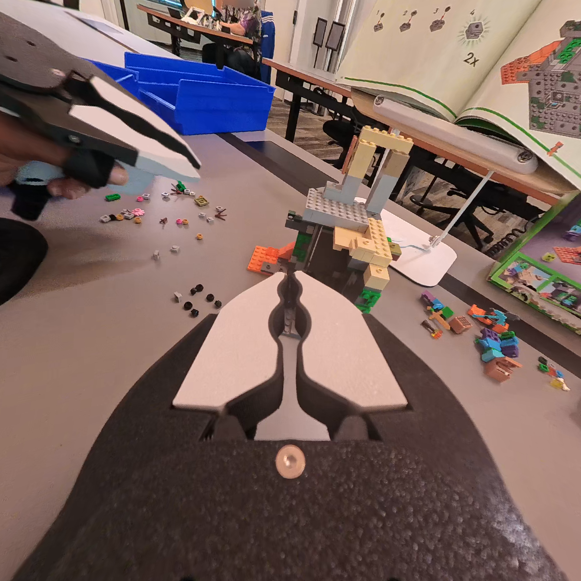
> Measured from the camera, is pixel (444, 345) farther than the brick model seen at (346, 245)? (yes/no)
yes
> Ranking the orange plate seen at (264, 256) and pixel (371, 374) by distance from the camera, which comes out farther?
the orange plate seen at (264, 256)
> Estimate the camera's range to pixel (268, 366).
7.4 centimeters
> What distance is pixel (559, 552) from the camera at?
17.0 centimeters
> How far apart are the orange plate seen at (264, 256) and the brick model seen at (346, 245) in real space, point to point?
12.7 centimeters
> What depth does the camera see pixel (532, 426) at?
23.4 centimeters
